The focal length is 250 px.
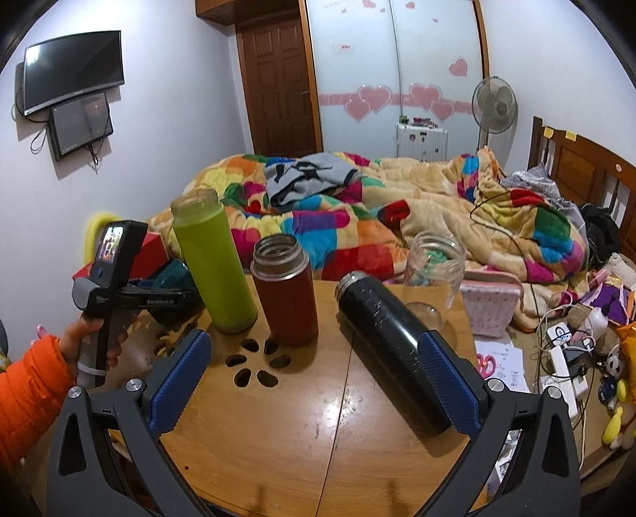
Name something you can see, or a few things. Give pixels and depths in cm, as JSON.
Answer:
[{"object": "lime bottle", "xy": [215, 271], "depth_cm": 24.9}, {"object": "cup", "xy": [173, 275], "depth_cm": 31.0}]

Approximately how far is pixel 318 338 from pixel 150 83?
1.936 meters

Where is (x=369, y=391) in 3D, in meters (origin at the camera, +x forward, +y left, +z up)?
(0.224, -0.059, -0.131)

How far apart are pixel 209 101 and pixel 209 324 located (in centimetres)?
234.5

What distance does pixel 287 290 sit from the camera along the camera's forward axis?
0.744 ft

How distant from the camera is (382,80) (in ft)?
4.958

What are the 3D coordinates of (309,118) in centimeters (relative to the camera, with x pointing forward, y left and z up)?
(232.5, 3.5, 157.2)

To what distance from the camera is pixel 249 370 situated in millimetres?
258

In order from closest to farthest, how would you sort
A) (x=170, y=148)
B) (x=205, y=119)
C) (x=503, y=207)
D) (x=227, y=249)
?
(x=227, y=249) → (x=503, y=207) → (x=170, y=148) → (x=205, y=119)

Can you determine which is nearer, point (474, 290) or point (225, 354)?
point (225, 354)

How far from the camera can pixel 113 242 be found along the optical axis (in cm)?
20.8

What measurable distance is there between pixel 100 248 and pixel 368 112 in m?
2.068

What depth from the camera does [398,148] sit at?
4.894 ft

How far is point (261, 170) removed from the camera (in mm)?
1046

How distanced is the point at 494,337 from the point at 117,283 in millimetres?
669

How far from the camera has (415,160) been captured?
3.400 ft

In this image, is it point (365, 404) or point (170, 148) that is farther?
point (170, 148)

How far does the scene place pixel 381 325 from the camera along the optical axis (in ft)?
0.746
